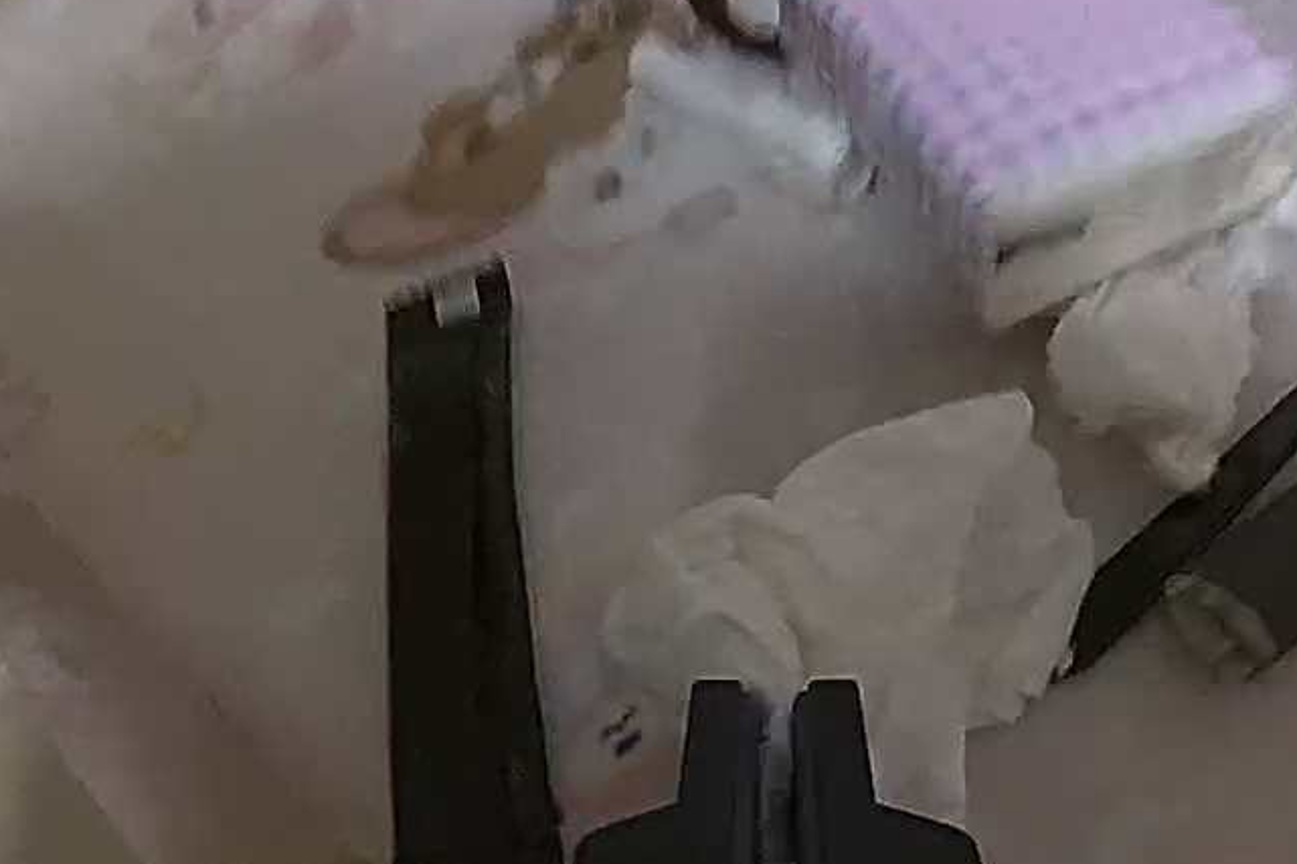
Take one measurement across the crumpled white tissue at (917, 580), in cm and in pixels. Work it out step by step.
Actual size ≈ 4.5 cm
Endpoints: (730, 496), (1064, 646)
Size in the image = √((1064 − 730)² + (646 − 496)²) = 366 px
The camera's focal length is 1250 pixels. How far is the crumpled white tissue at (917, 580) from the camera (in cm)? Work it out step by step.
Depth = focal length × actual size ÷ size in the image = 1250 × 4.5 ÷ 366 = 15.4 cm
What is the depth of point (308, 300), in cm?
20.0
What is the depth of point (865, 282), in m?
0.192
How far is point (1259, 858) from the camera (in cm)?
13.4
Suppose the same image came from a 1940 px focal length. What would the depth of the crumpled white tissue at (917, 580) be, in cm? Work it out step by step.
Depth = focal length × actual size ÷ size in the image = 1940 × 4.5 ÷ 366 = 23.9 cm
